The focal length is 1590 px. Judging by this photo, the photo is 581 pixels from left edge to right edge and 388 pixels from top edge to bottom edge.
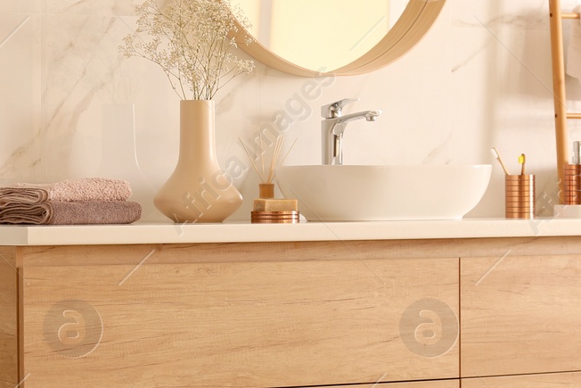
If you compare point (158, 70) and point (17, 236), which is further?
point (158, 70)

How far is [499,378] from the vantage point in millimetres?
3462

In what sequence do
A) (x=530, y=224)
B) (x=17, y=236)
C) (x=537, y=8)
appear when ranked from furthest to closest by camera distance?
(x=537, y=8)
(x=530, y=224)
(x=17, y=236)

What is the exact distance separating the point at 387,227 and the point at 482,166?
43 cm

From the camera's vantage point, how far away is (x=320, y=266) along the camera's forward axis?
3.26m

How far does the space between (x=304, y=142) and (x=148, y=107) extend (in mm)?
415

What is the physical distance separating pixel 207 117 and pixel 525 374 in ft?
2.93

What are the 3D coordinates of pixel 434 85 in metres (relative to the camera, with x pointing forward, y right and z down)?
(4.03, 0.36, -0.28)

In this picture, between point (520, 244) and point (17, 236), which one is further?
point (520, 244)

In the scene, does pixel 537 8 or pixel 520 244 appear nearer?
pixel 520 244

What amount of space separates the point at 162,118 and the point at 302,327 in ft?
2.31

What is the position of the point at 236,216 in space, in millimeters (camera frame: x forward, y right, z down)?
(3757, -128, 53)

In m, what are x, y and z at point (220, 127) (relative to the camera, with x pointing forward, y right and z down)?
(3.75, -0.17, -0.16)

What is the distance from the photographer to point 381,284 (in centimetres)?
332

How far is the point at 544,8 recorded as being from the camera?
422cm

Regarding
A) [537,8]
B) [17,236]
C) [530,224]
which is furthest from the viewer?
[537,8]

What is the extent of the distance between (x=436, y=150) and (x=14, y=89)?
3.68 feet

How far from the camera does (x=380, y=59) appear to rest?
3933 millimetres

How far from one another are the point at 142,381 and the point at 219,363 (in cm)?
17

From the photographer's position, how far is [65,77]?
3557mm

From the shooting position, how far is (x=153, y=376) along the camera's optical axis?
307 cm

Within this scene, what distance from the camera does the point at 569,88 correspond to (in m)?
4.22

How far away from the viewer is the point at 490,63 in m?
4.12
